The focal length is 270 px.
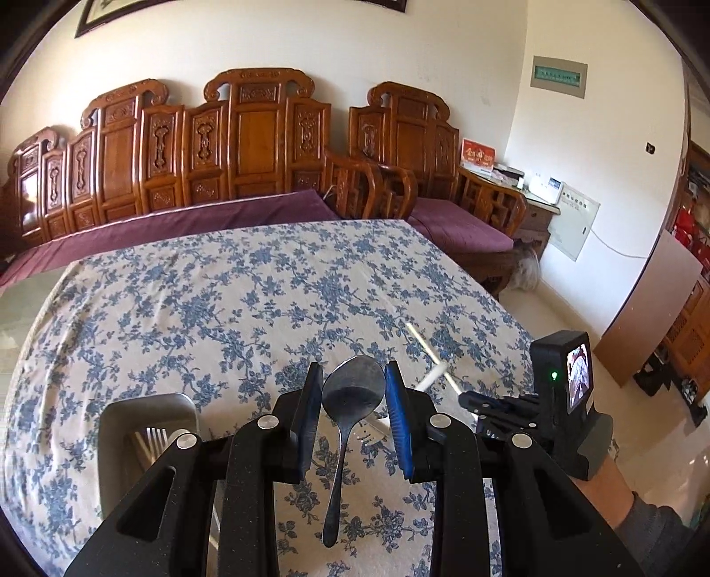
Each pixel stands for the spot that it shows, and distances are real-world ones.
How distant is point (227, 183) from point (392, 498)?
4.199 feet

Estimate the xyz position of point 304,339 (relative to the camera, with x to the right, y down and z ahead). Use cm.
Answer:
(-7.0, 5.2, 37.5)

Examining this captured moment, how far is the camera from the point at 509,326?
459 millimetres

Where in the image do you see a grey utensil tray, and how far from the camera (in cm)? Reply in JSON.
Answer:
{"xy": [147, 408], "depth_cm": 20.8}

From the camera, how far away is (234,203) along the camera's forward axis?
104.7cm

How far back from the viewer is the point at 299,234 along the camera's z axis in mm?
627

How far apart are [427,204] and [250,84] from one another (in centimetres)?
106.4

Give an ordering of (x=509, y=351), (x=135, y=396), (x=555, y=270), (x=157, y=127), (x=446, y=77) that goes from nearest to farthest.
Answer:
1. (x=135, y=396)
2. (x=509, y=351)
3. (x=157, y=127)
4. (x=446, y=77)
5. (x=555, y=270)

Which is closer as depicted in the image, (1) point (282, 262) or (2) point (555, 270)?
(1) point (282, 262)

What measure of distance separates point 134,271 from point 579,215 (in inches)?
81.29

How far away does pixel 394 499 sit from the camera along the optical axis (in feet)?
0.715

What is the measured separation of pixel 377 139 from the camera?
1237 millimetres

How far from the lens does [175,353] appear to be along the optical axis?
313 millimetres

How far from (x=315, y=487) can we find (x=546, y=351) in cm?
23.8

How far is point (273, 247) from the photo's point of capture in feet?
1.855

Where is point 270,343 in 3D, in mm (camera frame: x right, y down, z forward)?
(-115, 57, 359)

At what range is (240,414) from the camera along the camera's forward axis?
0.269m

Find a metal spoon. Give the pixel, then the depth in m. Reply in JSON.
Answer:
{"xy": [353, 390], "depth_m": 0.125}

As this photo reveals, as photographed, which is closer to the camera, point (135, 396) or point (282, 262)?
point (135, 396)
